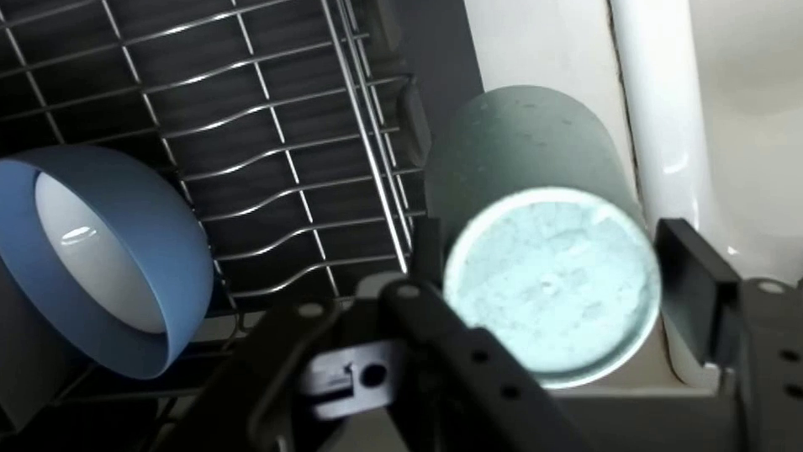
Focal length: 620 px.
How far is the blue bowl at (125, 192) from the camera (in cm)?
36.7
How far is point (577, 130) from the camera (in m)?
0.184
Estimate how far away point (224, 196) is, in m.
0.443
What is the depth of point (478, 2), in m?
0.403
